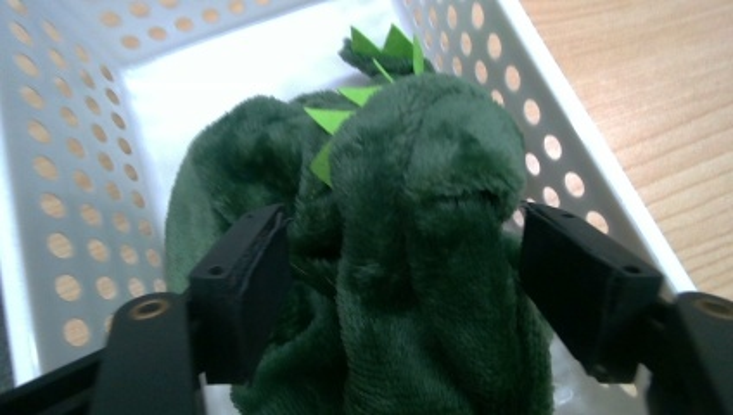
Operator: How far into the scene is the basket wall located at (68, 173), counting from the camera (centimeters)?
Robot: ~13.2 cm
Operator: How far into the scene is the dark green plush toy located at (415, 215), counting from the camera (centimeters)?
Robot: ~8.2 cm
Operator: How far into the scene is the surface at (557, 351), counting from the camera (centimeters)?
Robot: ~16.2 cm
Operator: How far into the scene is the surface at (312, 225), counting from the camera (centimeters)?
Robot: ~11.2 cm
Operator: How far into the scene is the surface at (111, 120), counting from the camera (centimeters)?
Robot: ~17.2 cm
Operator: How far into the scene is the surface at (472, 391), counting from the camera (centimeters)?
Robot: ~8.8 cm
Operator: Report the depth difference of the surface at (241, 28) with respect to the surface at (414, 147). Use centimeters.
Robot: ~11.7 cm
